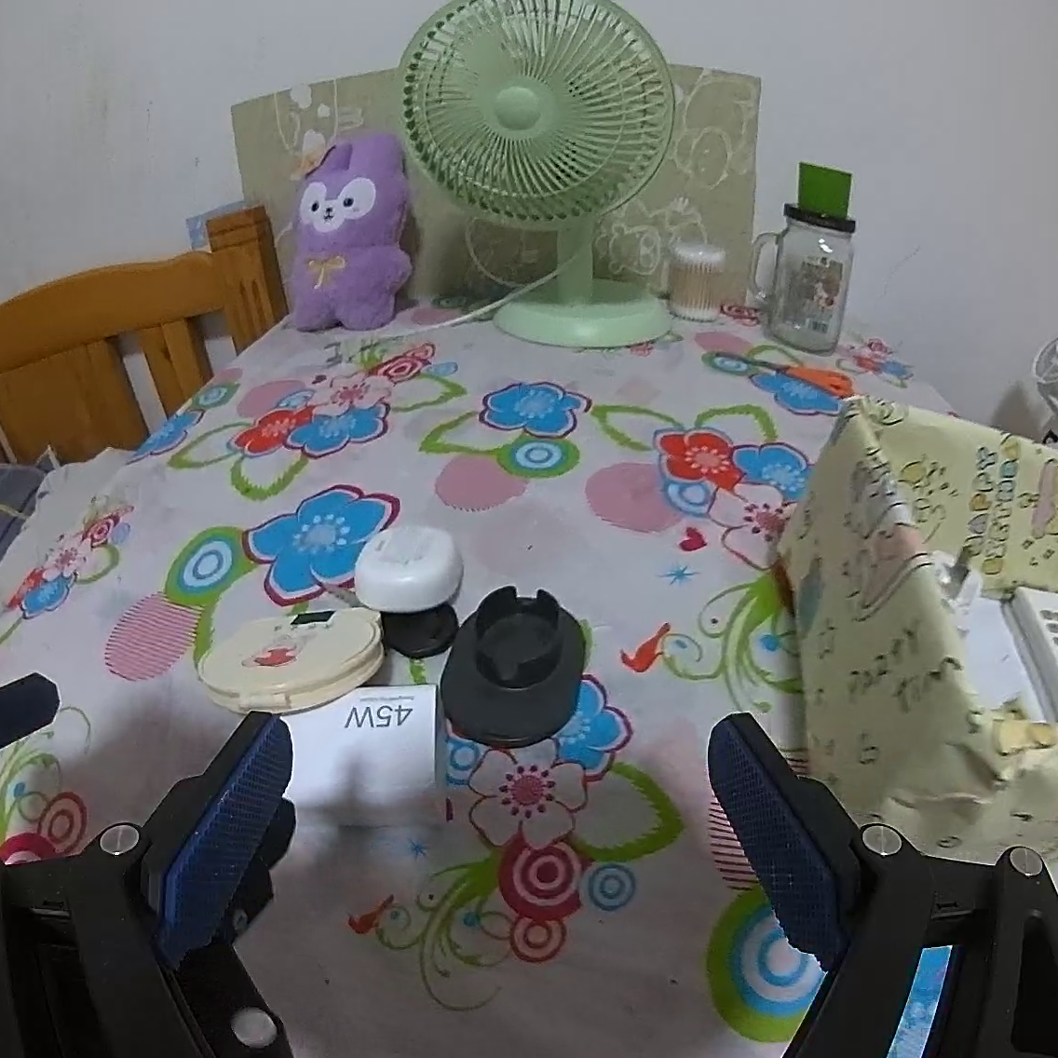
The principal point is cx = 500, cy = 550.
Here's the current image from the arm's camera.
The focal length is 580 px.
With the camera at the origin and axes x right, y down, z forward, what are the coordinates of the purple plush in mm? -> (-147, -327, 487)
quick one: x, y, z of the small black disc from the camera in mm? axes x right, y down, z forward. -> (-33, 29, 238)
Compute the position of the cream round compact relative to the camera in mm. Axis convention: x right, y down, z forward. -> (-76, 34, 200)
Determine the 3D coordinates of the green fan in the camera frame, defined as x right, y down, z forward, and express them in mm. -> (30, -301, 326)
